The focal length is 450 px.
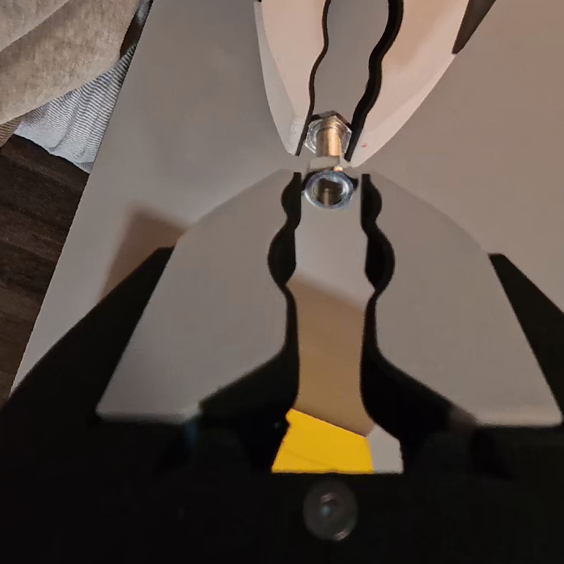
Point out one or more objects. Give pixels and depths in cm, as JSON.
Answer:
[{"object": "nut", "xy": [322, 129], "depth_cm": 16.0}]

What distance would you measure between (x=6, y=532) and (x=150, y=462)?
0.016m

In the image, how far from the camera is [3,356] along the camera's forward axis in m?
1.564

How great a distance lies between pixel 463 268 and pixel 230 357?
0.049 meters

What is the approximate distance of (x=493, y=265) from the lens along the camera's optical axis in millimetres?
90

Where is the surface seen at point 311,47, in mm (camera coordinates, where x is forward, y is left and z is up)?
(141, -10, 81)

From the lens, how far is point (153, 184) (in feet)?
1.129

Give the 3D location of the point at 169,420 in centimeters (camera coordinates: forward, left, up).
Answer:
(7.0, 1.5, -1.8)

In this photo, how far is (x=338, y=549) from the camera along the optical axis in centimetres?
5.3

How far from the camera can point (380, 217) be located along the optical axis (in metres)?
0.104

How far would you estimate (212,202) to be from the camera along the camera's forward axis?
0.348m

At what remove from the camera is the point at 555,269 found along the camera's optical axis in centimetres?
35.1

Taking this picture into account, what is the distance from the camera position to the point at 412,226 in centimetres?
10.0
